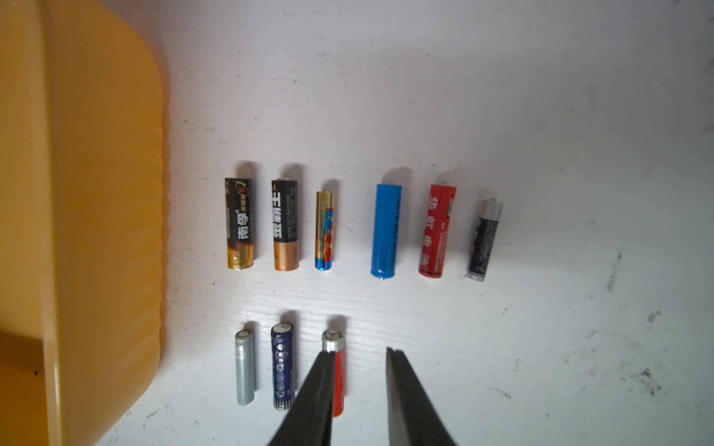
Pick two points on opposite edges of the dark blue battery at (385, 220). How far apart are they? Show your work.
Physical size ≈ 4.8 cm
Edge pixels: (381, 278), (389, 184)
Apparent size = sqrt((389 - 381)^2 + (278 - 184)^2) = 94 px
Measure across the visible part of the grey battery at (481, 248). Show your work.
Physical size ≈ 4.2 cm
Edge pixels: (474, 279), (494, 199)
Apparent size = sqrt((494 - 474)^2 + (279 - 199)^2) = 82 px
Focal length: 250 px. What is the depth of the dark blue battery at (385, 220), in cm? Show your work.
Depth = focal length * physical size / apparent size = 250 * 4.8 / 94 = 12.8 cm
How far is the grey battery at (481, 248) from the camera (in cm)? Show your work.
Depth = focal length * physical size / apparent size = 250 * 4.2 / 82 = 12.8 cm
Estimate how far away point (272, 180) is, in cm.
14.6
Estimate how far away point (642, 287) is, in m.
0.141
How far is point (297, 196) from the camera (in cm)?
14.1
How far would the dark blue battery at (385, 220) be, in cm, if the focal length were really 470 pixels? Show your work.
Depth = focal length * physical size / apparent size = 470 * 4.8 / 94 = 24.0 cm
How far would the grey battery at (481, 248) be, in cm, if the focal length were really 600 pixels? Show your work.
Depth = focal length * physical size / apparent size = 600 * 4.2 / 82 = 30.7 cm
